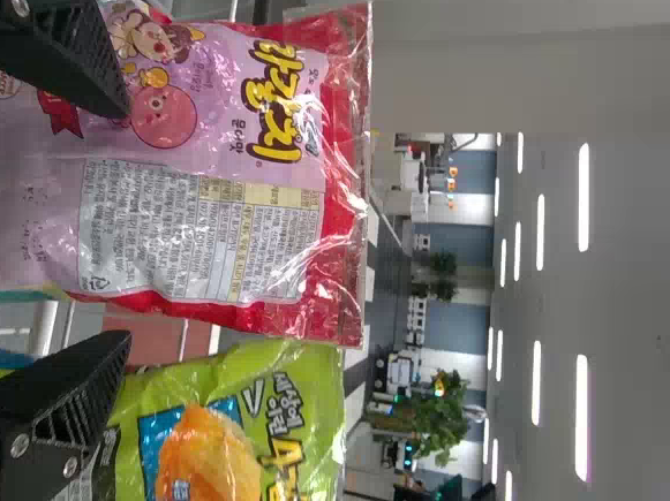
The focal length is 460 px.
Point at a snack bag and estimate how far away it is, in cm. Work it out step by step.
Location: (212, 206)
Endpoints: (145, 311), (152, 11)
Span in pixels = √((152 − 145)² + (311 − 11)²) = 300 px
Real span ≈ 12.9 cm
Depth = focal length × real span ÷ span in pixels = 460 × 12.9 ÷ 300 = 19.8 cm
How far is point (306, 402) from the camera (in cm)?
21.4
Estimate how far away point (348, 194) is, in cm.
21.9
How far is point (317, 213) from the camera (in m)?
0.208
